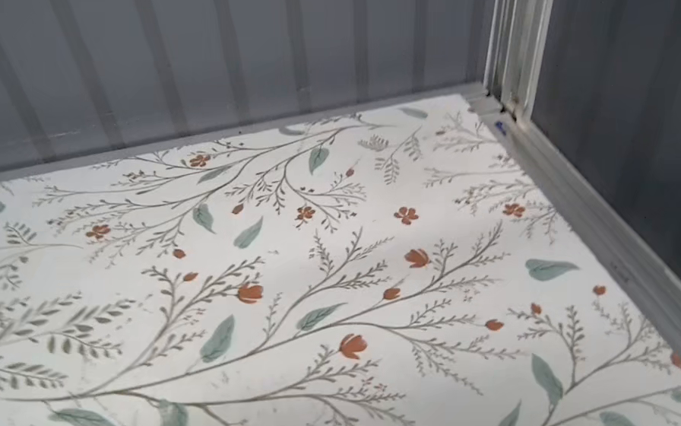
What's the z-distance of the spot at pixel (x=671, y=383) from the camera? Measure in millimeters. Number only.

243

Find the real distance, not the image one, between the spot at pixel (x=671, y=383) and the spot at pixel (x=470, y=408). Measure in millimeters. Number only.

104

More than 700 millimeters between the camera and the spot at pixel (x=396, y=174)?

no

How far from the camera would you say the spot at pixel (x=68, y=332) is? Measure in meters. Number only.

0.301

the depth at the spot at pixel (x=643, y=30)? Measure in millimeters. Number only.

348

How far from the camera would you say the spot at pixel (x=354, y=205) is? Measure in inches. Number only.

14.4

